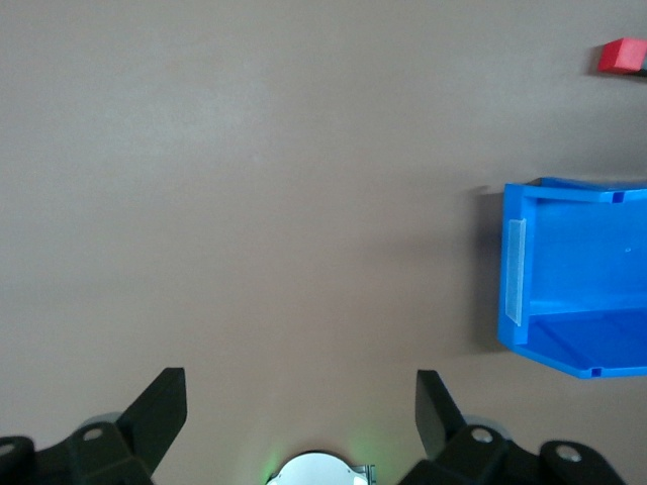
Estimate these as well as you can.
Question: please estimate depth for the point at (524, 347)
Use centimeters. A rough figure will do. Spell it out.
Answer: fifty-seven centimetres

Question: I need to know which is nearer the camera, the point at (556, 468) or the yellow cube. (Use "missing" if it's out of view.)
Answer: missing

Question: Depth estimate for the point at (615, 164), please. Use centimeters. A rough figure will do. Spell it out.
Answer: fifty-seven centimetres

